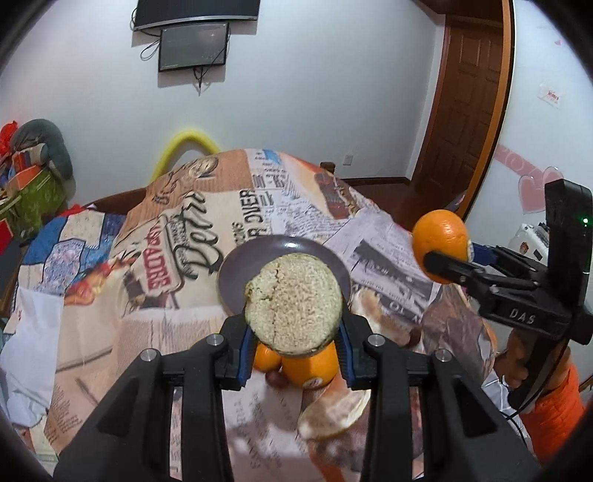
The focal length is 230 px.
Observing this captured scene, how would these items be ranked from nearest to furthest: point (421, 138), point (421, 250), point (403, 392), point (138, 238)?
point (403, 392) < point (421, 250) < point (138, 238) < point (421, 138)

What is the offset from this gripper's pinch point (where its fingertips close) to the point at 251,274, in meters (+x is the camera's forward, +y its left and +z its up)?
(0.208, 0.069, -0.018)

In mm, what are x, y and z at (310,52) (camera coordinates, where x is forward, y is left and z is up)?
(1136, -84, 1240)

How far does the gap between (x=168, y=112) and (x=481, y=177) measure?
1.884 metres

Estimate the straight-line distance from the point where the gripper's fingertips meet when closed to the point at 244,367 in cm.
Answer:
6.5

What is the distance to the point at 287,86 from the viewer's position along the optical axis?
126.0 cm

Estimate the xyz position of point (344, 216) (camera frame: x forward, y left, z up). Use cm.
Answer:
(52.4, -10.9, 5.3)

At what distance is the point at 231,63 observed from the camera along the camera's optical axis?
1.020 meters

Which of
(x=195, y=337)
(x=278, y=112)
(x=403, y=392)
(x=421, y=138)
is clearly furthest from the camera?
(x=421, y=138)

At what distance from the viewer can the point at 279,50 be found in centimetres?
106.5

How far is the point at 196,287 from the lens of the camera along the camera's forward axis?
301 mm

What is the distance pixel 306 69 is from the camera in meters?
1.215

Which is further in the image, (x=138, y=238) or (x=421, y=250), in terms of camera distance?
(x=138, y=238)

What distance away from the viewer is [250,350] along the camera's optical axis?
8.3cm

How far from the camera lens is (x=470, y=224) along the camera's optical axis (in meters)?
1.111

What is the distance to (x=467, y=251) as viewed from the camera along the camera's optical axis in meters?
0.147

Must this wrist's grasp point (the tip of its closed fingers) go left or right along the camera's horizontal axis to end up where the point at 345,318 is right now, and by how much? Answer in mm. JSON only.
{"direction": "right", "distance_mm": 21}

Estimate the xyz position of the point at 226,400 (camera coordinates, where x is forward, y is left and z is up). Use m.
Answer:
(0.186, 0.075, -0.168)

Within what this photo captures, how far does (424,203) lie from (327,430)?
228.3cm

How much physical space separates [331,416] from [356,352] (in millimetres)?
163

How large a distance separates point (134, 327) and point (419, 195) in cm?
248.3

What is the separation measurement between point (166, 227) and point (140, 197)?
1.684 ft

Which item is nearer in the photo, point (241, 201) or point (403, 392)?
point (403, 392)

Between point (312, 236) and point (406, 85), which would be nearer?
point (312, 236)

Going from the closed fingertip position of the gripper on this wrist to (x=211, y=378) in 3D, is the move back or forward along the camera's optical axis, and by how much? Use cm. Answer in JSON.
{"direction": "back", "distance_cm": 7.2}

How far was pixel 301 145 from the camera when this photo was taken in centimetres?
159.6

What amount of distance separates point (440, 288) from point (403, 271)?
83 millimetres
